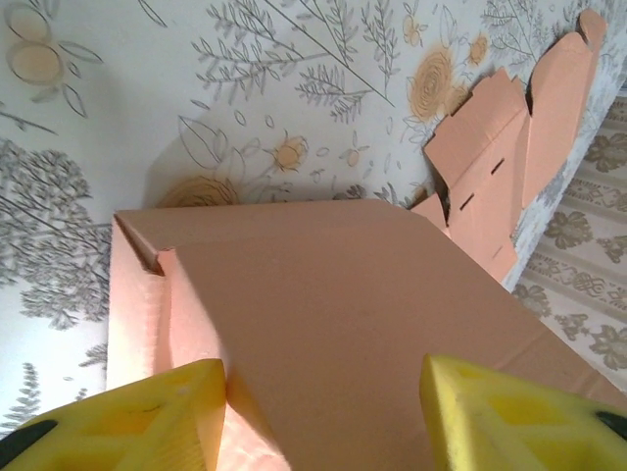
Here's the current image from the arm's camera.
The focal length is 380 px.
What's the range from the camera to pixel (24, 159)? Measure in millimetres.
117 mm
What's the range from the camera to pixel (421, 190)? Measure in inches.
11.5 in
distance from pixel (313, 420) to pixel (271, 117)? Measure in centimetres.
12.9 cm
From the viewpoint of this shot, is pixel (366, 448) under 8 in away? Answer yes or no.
yes
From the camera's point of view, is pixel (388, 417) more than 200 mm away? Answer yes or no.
no
